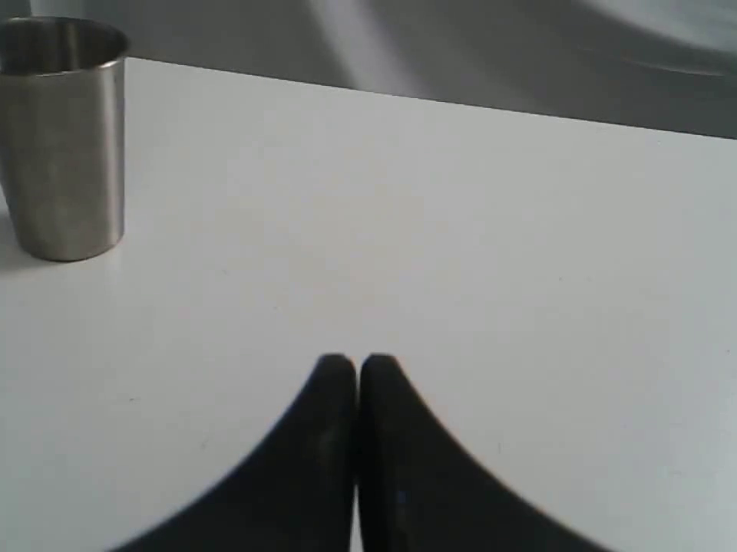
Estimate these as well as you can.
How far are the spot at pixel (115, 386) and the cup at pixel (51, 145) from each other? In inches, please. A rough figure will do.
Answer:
5 in
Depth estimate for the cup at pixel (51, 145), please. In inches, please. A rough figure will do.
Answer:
14 in
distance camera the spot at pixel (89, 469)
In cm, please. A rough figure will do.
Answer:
29 cm
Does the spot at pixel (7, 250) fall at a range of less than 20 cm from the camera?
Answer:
no
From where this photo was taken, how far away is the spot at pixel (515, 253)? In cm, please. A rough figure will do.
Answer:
48 cm
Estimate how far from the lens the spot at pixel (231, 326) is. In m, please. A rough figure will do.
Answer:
0.37 m
